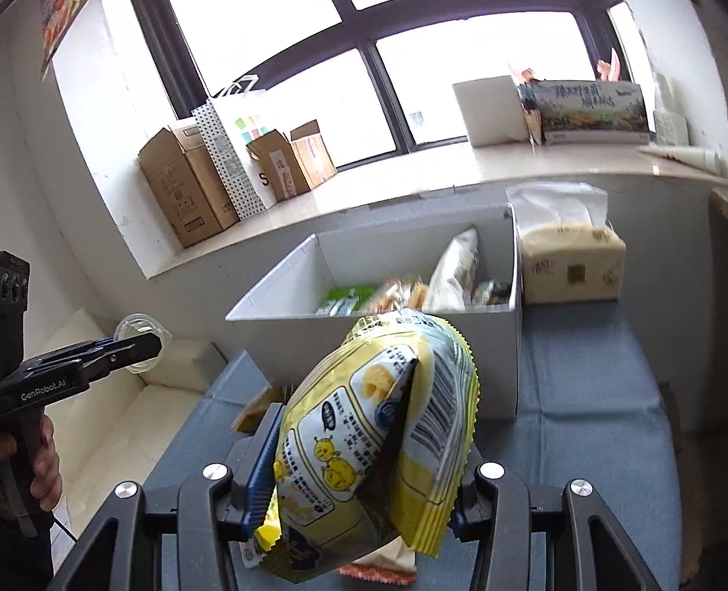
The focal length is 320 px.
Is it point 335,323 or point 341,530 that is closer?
point 341,530

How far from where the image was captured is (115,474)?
2.129 ft

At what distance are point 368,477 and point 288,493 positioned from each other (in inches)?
0.83

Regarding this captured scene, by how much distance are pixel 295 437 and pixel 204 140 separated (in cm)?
98.1

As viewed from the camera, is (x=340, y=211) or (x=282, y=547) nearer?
(x=282, y=547)

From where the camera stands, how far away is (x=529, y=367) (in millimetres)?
277

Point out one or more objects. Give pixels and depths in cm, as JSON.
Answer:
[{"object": "blue cushion", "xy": [587, 416], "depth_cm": 20.6}, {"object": "puffy yellow chip bag", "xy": [372, 436], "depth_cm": 6.5}, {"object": "tissue pack", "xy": [569, 262], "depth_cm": 30.3}]

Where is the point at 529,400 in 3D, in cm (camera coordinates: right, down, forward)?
(15.1, 9.1, 24.5)

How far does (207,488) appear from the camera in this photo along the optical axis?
61 mm

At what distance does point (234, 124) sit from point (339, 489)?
982 mm

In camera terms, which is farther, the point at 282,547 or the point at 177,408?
the point at 177,408

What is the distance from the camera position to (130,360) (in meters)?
0.167

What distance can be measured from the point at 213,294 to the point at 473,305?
2.204 feet

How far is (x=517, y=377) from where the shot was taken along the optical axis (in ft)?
0.694

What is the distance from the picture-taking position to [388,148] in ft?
3.202

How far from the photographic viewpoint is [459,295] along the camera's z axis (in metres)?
0.266

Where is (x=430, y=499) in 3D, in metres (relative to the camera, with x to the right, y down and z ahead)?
(0.016, 0.046, 0.061)

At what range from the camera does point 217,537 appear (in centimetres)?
4.6
